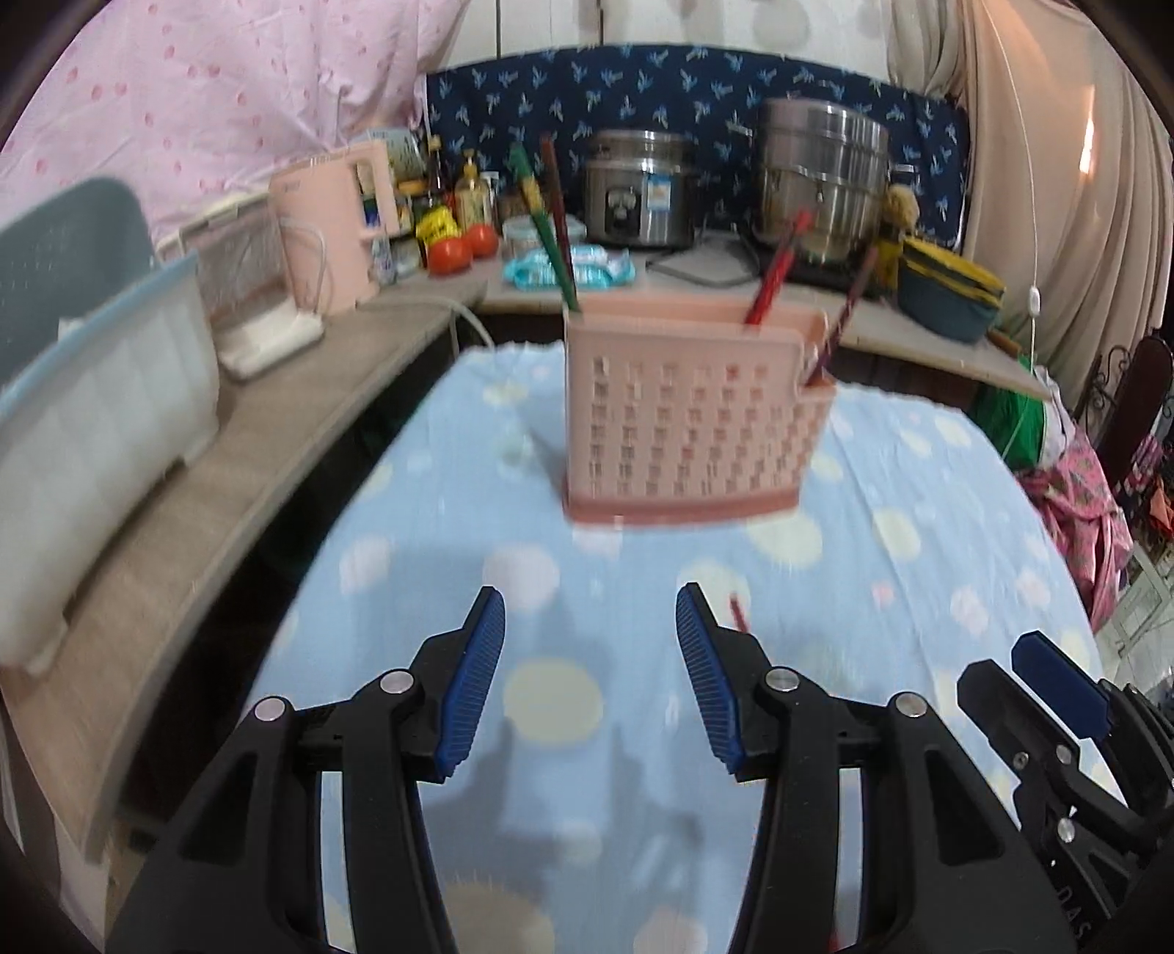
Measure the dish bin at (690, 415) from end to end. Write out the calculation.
Actual size: about 15.7 cm
Edge pixels: (699, 295), (699, 522)
Size in the image = 522 - 295 = 227 px
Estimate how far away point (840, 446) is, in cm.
39.2
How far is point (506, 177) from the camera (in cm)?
101.7
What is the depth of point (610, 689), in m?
0.226
